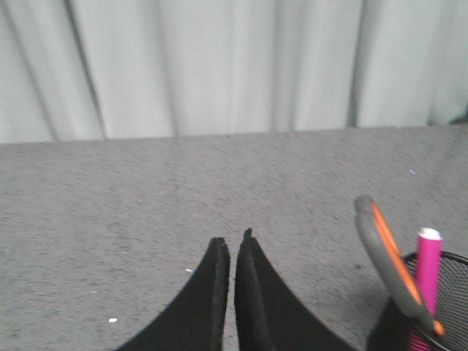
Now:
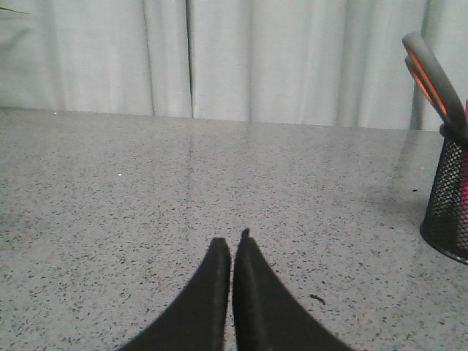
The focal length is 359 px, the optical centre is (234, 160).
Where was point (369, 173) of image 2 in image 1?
[309, 232]
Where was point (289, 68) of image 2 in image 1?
[215, 73]
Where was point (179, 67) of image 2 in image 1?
[75, 85]
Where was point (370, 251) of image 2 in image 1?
out of view
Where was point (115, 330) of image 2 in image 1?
out of view
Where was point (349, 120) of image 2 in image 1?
[285, 119]
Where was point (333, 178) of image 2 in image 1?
[273, 251]
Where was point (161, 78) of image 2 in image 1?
[54, 98]
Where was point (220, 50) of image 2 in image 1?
[125, 60]
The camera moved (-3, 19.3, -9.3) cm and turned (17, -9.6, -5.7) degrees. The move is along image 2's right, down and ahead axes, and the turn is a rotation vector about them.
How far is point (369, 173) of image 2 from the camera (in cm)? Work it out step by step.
Match in image 1: (309, 232)
Lens distortion: small
With the camera's turn undone = (309, 232) rotated by (-17, 9.6, 5.7) degrees = (374, 374)
Shift in y = 374 − 173 = 201 px
Pixels from centre = 374 − 160 = 214 px
Depth = (focal length × move down − pixels from centre × move ahead) ÷ shift = (359 × 19.3 − 214 × (-9.3)) ÷ 201 = (6928.7 − (-1990.2)) ÷ 201 = 8918.9 ÷ 201 = 44.4 cm
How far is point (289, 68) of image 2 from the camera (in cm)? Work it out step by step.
Match in image 1: (215, 73)
Lens distortion: small
With the camera's turn undone = (215, 73) rotated by (-17, 9.6, 5.7) degrees = (279, 183)
Shift in y = 183 − 68 = 115 px
Pixels from centre = 183 − 160 = 23 px
Depth = (focal length × move down − pixels from centre × move ahead) ÷ shift = (359 × 19.3 − 23 × (-9.3)) ÷ 115 = (6928.7 − (-213.9)) ÷ 115 = 7142.6 ÷ 115 = 62.1 cm
